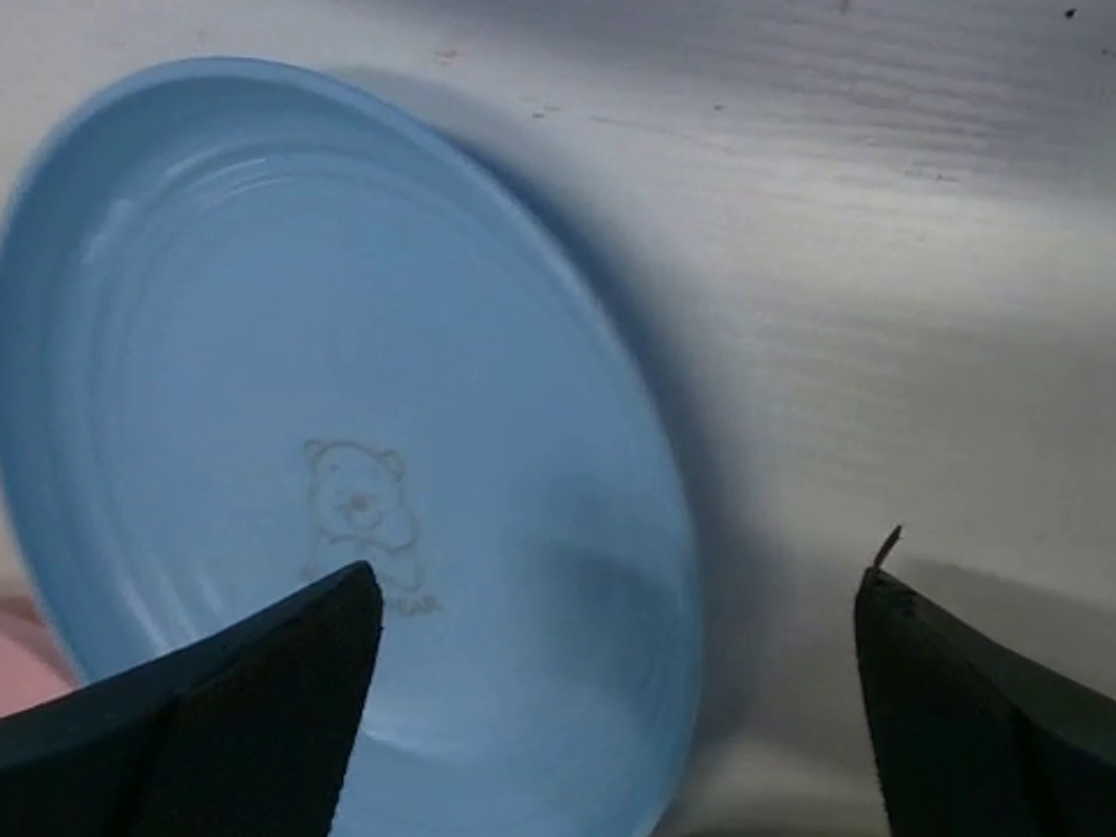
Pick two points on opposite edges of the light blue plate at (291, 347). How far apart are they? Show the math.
Actual span ≈ 19.1 cm
Edges: (22, 182), (675, 784)
Apparent span = √((675 - 22)² + (784 - 182)²) = 888 px
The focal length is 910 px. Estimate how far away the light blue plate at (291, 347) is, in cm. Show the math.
Distance = focal length · actual span / apparent span = 910 · 19.1 / 888 = 19.6 cm
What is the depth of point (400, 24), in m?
0.175
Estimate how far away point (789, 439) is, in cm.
16.9
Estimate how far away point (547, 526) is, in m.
0.193
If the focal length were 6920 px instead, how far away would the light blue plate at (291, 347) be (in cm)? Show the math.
Distance = focal length · actual span / apparent span = 6920 · 19.1 / 888 = 148.8 cm
